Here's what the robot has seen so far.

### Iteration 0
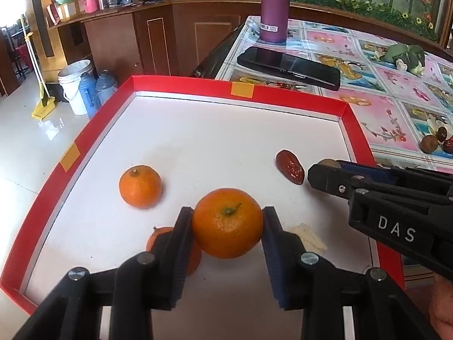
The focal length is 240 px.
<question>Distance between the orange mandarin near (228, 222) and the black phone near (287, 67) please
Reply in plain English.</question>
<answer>The black phone near (287, 67) lies at a distance from the orange mandarin near (228, 222) of about 31.1 centimeters.</answer>
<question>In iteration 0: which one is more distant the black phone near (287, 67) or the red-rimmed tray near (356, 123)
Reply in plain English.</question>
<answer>Measured from the camera, the farther of the black phone near (287, 67) and the red-rimmed tray near (356, 123) is the black phone.</answer>

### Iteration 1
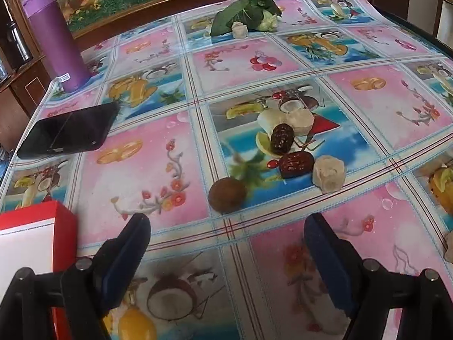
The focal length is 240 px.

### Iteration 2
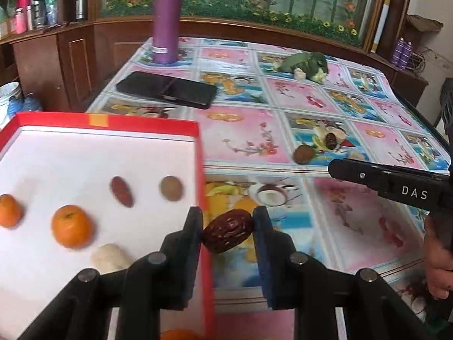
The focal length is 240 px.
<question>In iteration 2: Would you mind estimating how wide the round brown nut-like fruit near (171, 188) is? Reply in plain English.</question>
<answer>The breadth of the round brown nut-like fruit near (171, 188) is about 2.3 centimeters.</answer>
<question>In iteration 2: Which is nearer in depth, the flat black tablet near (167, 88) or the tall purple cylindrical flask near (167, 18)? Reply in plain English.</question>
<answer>Of the flat black tablet near (167, 88) and the tall purple cylindrical flask near (167, 18), the shallower in depth is the flat black tablet.</answer>
